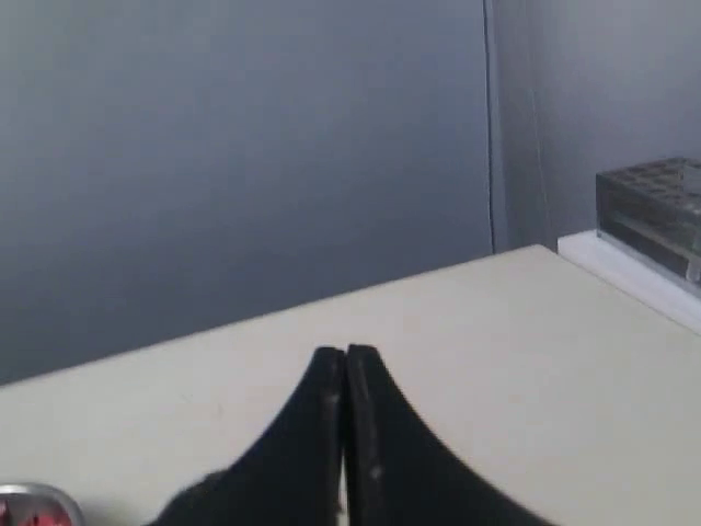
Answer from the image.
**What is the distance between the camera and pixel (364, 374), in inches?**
Somewhere near 4.0 in.

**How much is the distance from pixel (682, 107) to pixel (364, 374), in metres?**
I get 0.751 m.

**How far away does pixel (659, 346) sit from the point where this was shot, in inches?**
Estimated at 19.5 in.

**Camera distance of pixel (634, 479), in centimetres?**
36.8 cm or so.

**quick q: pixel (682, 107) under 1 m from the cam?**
yes

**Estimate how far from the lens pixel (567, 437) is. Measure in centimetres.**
It's roughly 41.5 cm from the lens.

